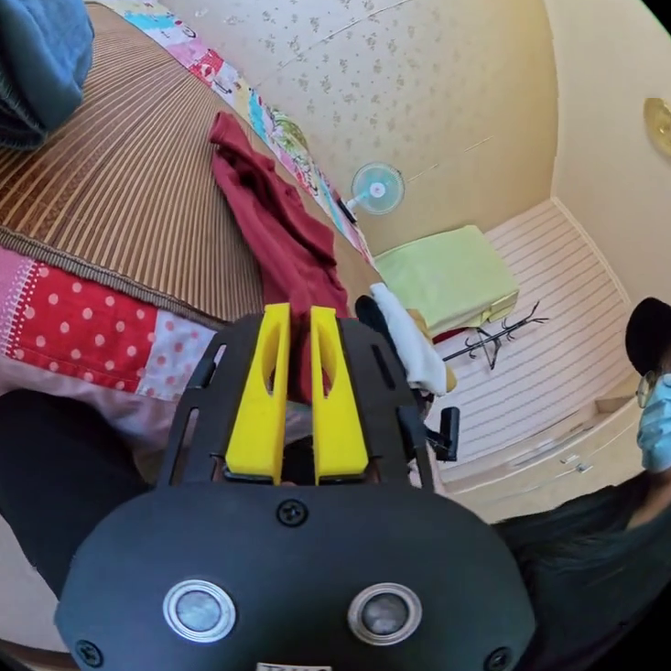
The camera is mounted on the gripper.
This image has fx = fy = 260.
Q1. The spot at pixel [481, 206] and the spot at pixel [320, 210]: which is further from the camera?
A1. spot at pixel [481, 206]

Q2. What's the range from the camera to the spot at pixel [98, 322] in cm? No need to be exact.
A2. 16

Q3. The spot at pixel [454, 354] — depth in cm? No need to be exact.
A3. 280

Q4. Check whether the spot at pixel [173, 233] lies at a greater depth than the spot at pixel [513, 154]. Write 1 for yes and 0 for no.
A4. 0

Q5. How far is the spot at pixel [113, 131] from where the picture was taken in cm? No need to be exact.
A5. 20

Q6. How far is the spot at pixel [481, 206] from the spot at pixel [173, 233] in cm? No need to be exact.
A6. 326

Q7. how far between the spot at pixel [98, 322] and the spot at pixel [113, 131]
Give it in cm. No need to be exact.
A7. 30

